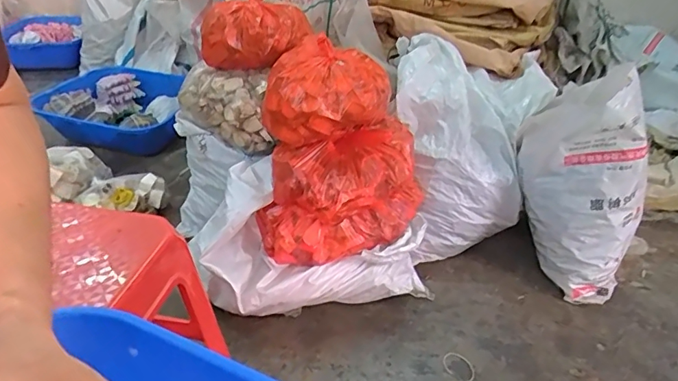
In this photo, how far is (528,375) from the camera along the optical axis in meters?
1.07

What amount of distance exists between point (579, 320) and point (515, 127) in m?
0.55

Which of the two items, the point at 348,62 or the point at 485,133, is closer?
the point at 348,62

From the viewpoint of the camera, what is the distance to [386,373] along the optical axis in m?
1.10

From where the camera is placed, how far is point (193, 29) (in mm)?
2139

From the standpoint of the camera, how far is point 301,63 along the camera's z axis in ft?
3.68

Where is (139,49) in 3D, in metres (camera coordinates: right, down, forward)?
(-0.938, -0.663, 2.207)

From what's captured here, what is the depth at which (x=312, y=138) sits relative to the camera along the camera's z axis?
1109 millimetres

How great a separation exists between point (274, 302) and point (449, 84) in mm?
774

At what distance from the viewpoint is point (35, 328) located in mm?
200

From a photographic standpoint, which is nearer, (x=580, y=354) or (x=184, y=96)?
(x=580, y=354)

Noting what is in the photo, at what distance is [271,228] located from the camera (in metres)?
1.20

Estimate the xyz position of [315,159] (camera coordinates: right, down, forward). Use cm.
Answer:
(-5.6, -7.3, 110.3)

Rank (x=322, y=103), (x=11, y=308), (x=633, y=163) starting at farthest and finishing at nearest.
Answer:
(x=633, y=163)
(x=322, y=103)
(x=11, y=308)

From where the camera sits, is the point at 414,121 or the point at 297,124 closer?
the point at 297,124

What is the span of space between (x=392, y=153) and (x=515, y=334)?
55.9cm

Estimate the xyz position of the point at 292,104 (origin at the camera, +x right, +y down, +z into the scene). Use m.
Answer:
(-0.105, -0.196, 1.068)

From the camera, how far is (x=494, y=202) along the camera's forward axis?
131.7cm

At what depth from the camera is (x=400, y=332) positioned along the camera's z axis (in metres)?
1.18

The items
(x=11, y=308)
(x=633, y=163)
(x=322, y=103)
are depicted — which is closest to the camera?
(x=11, y=308)

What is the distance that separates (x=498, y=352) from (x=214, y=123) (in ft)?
3.10

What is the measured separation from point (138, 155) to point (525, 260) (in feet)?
4.81

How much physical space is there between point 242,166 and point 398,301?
547mm
